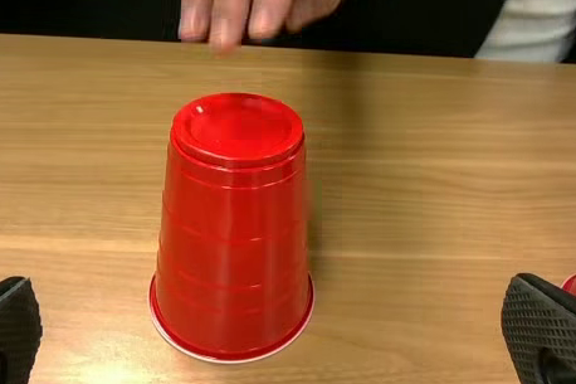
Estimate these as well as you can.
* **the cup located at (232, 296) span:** 13 cm
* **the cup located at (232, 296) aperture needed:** 7 cm
